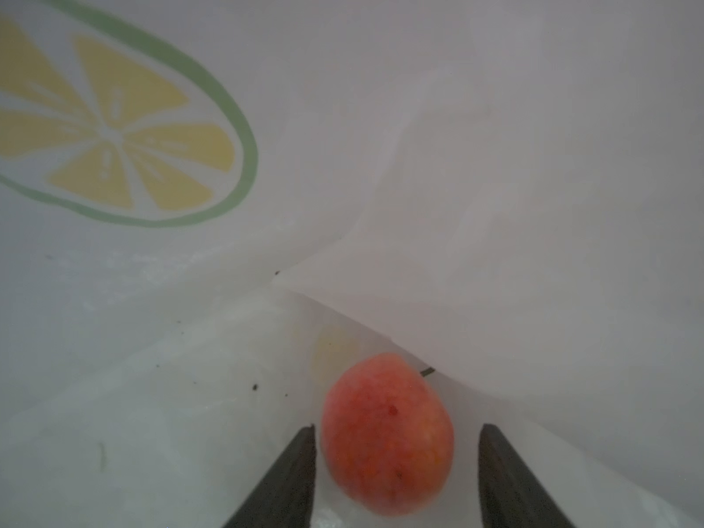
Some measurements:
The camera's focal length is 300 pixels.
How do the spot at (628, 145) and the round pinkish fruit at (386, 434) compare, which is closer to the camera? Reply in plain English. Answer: The round pinkish fruit at (386, 434), by the look of it.
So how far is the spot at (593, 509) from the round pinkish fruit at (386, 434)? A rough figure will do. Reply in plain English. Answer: My estimate is 11 cm.
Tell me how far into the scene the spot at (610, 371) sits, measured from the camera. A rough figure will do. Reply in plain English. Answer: 14 cm.
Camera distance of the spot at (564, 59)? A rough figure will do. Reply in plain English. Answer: Estimated at 20 cm.
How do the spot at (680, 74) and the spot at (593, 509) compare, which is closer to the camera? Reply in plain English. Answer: I'd say the spot at (593, 509).
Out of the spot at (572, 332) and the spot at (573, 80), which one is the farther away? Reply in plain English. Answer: The spot at (573, 80) is farther.
